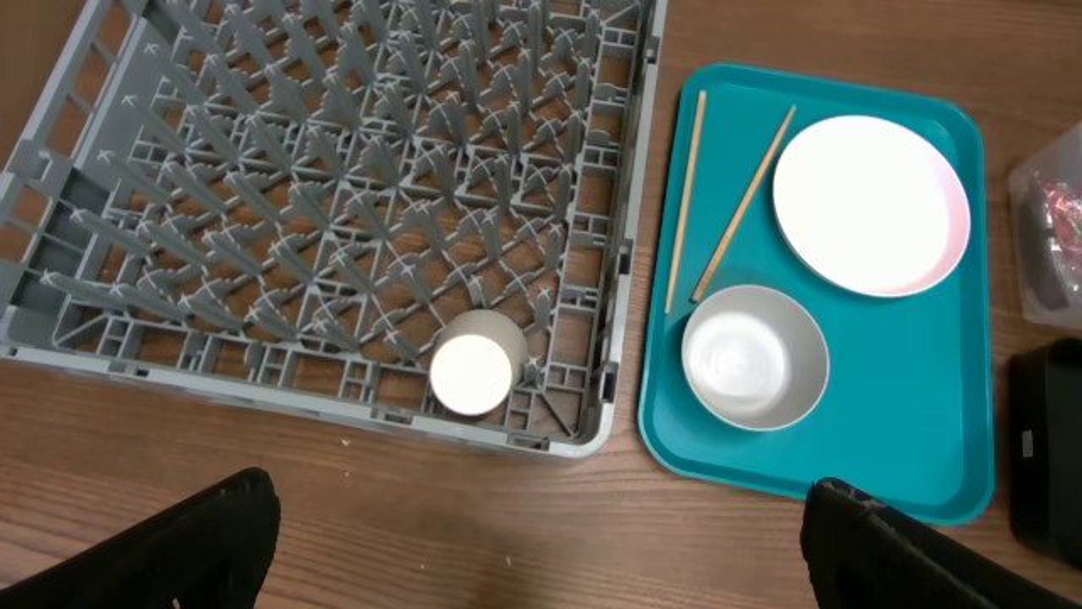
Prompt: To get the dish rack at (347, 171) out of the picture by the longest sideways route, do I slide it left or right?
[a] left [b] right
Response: b

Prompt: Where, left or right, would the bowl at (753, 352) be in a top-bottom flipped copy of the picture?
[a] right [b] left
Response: a

